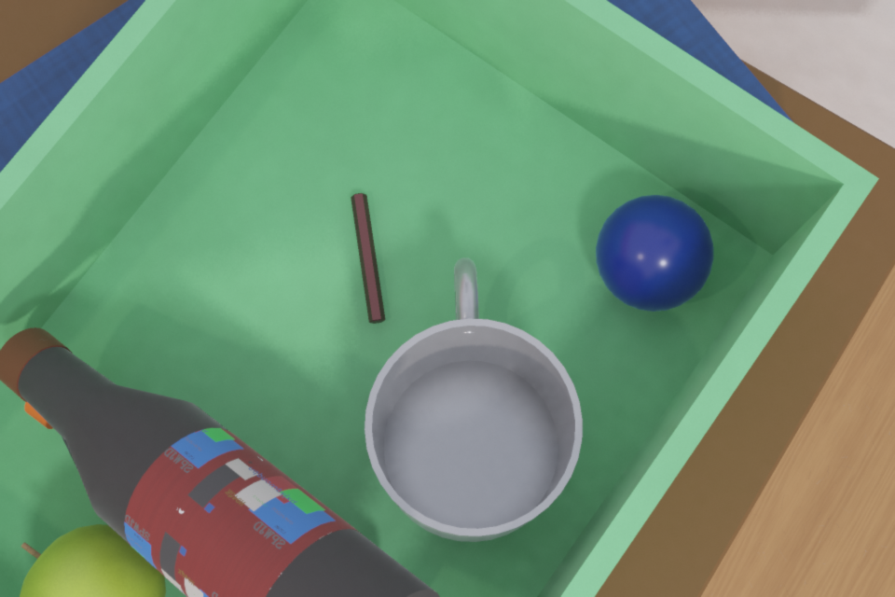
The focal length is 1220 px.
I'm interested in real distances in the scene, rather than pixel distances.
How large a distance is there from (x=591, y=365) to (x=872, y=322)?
0.874 metres

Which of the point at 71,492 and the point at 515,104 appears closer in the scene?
the point at 71,492

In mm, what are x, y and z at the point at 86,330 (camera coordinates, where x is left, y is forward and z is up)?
(183, 619, -16)

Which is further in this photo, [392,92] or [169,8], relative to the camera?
[392,92]

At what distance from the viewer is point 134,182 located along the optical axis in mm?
609

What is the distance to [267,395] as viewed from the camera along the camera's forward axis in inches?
24.05

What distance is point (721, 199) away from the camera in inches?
23.87

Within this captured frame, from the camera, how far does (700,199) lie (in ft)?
2.043

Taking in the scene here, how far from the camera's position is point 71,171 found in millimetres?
544

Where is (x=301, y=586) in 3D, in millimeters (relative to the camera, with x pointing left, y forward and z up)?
(52, 434, -102)

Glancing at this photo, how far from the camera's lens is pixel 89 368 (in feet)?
1.760

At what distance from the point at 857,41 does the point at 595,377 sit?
34.3 cm

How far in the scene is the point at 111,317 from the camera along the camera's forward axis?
0.620 meters

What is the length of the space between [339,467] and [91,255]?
16.5cm

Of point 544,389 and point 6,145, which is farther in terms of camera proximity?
point 6,145

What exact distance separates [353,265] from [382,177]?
0.049m

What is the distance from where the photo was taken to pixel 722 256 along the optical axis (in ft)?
2.052
